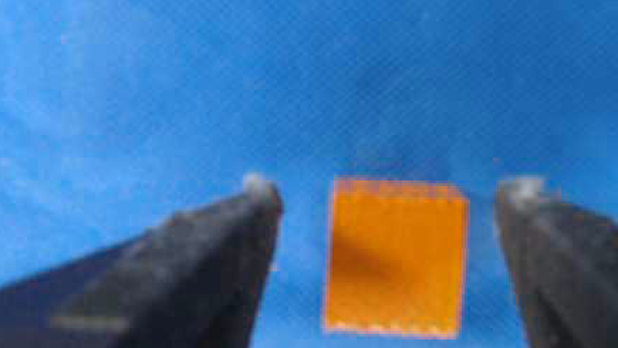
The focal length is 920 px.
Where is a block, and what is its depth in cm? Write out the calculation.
Location: (395, 259)
Opposite edges: (327, 253), (466, 262)
Apparent span = √((466 - 327)² + (262 - 253)²) = 139 px
Actual span ≈ 2.5 cm
Depth = focal length · actual span / apparent span = 920 · 2.5 / 139 = 16.5 cm
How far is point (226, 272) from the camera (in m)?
0.123
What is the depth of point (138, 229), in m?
0.189
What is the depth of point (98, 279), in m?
0.104
